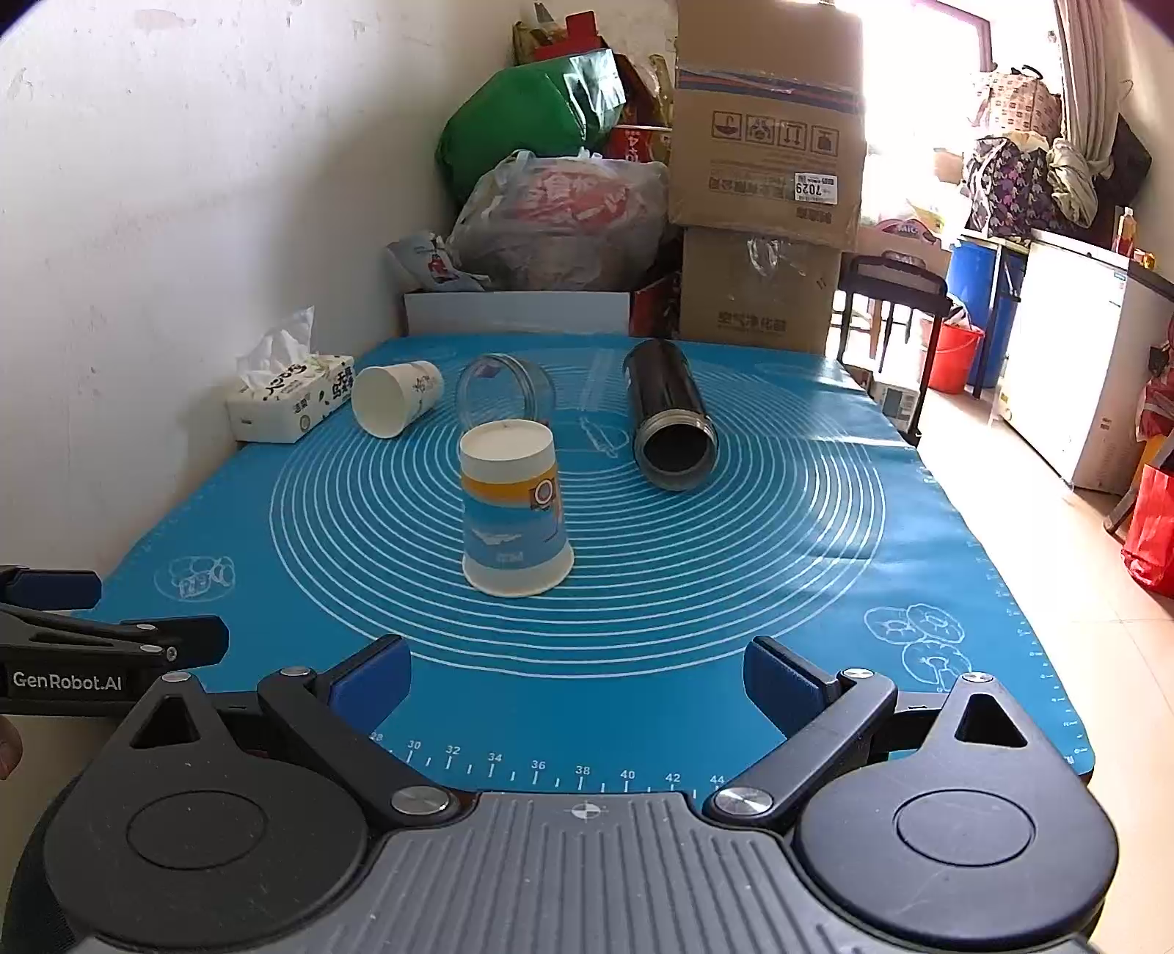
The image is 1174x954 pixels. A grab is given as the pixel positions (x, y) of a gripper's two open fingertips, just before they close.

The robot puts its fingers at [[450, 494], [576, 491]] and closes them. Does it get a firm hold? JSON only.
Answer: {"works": true}

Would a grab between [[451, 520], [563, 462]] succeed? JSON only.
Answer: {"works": true}

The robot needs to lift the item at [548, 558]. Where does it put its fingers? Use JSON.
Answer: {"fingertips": [[446, 497], [577, 485]]}

